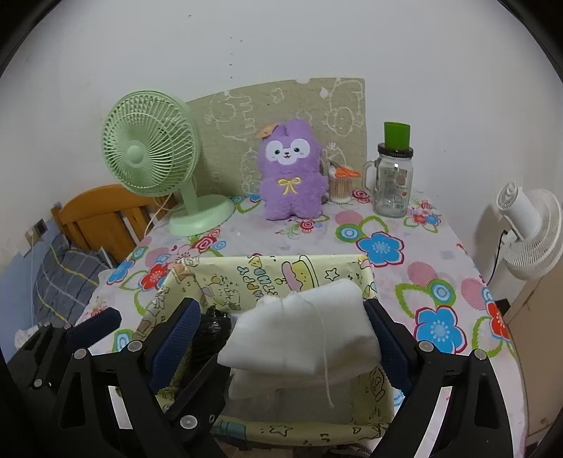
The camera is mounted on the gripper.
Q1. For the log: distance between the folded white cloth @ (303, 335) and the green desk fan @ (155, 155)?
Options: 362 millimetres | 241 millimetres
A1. 362 millimetres

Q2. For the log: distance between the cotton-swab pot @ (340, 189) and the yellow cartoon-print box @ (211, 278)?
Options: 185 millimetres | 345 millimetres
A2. 345 millimetres

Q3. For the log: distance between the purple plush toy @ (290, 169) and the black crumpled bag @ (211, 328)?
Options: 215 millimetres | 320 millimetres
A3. 320 millimetres

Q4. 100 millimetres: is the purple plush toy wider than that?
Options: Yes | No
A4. Yes

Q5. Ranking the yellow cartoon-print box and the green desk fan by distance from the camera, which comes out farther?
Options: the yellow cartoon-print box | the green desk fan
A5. the green desk fan

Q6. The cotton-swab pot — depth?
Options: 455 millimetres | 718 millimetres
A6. 455 millimetres

